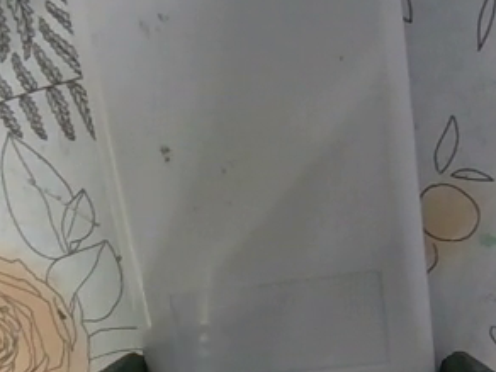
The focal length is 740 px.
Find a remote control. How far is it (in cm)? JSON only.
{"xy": [277, 230], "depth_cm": 12.6}
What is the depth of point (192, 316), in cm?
13.2
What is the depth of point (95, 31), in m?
0.117
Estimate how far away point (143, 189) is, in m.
0.125
